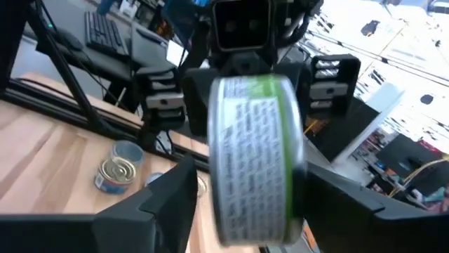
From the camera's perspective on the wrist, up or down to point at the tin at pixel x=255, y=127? up
